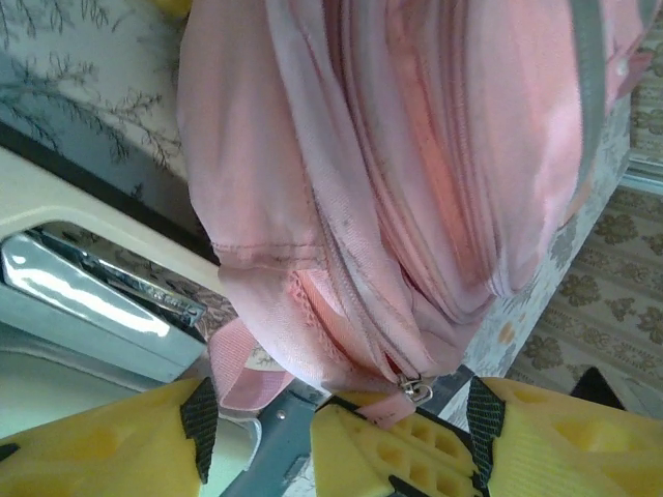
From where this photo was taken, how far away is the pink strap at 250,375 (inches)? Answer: approximately 9.0in
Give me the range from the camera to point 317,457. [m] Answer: approximately 0.155m
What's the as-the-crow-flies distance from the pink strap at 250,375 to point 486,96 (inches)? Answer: approximately 7.3in
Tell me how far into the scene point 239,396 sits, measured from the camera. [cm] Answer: approximately 22.4cm
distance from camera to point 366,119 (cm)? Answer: approximately 12.9cm
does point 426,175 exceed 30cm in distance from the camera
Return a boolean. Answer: false
